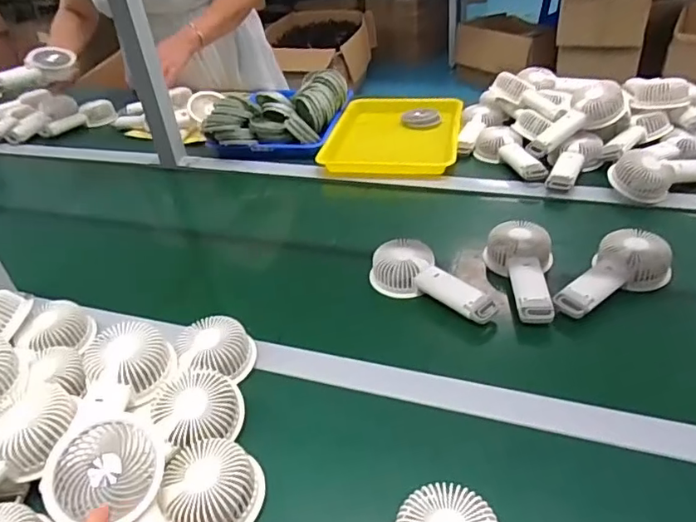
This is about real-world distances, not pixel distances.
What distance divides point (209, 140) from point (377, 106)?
14.21 inches

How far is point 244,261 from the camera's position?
1153 mm

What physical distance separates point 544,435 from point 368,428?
17.0 cm

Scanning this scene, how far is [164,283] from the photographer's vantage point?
1.15 m

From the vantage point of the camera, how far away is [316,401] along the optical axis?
1.845 ft

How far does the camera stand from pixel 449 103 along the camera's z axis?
3.559ft

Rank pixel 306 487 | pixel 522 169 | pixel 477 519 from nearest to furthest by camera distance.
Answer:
pixel 477 519, pixel 306 487, pixel 522 169

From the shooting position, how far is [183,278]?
3.769 ft

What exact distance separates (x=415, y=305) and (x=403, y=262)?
6.0cm

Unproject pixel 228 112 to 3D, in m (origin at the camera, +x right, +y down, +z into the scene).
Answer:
(-0.231, -0.287, 1.026)

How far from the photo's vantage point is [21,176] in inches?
52.64

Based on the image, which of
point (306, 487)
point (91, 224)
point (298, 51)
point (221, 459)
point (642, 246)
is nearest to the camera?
point (221, 459)

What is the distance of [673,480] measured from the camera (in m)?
0.44

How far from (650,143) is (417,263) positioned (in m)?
0.49

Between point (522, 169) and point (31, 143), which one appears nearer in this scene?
point (522, 169)

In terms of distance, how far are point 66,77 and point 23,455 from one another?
959 mm

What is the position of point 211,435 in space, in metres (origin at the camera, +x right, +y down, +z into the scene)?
(-0.128, 0.163, 0.496)

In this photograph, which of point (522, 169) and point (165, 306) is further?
point (165, 306)

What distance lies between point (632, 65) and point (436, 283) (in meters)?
1.90

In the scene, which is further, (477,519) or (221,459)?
(221,459)

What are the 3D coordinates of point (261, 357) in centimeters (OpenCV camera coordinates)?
(-9.9, 11.1, 60.7)

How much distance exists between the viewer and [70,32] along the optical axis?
1.29 meters

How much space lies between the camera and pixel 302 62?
2601 millimetres
